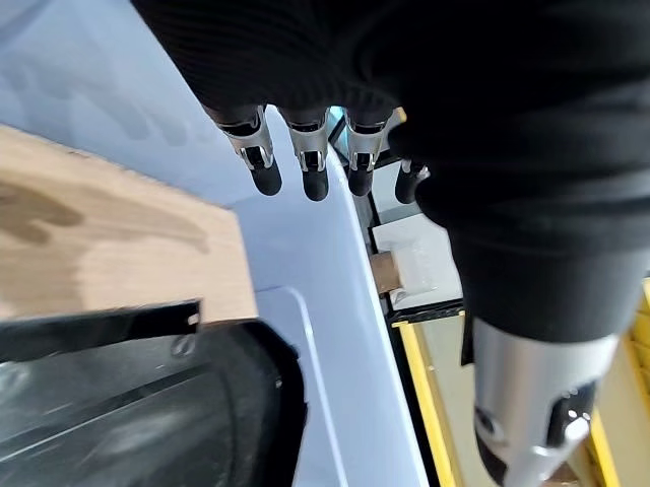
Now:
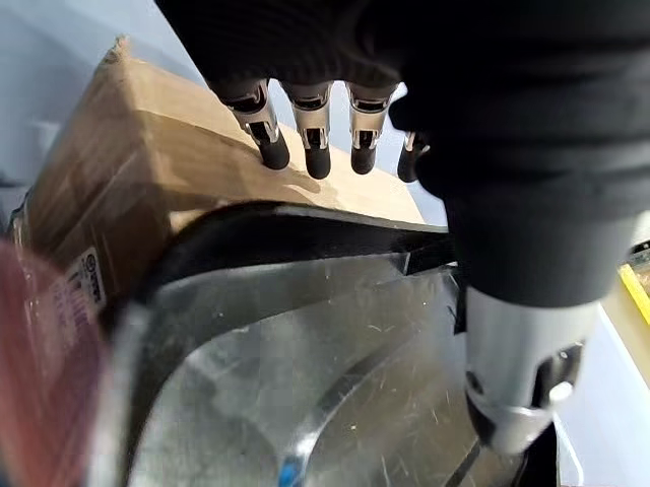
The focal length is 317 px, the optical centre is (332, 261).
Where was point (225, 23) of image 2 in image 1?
on the gripper
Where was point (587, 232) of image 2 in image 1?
on the gripper
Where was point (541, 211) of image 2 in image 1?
on the gripper
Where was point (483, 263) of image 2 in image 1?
on the gripper
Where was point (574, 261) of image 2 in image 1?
on the gripper
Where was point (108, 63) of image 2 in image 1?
out of view
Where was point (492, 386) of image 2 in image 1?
on the gripper
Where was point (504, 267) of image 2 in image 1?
on the gripper
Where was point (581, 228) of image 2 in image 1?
on the gripper
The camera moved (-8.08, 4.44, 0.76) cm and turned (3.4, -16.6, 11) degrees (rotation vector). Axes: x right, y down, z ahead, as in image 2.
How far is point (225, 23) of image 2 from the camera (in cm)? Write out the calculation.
Same point in image 1: it moves with the camera, so can't triangulate
Estimated depth ≈ 6.6 cm
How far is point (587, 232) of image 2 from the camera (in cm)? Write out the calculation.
Same point in image 1: it moves with the camera, so can't triangulate
Estimated depth ≈ 4.8 cm
